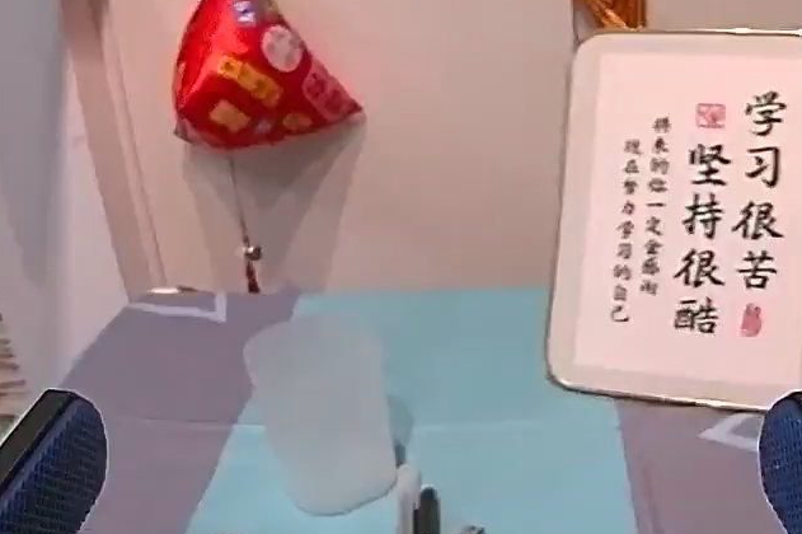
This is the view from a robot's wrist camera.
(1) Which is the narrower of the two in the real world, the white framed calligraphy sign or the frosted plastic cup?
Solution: frosted plastic cup
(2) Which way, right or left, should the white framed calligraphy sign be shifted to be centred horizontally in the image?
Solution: left
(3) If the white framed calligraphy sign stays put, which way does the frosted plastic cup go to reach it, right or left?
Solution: right
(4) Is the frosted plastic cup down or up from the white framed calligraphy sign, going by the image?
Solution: down
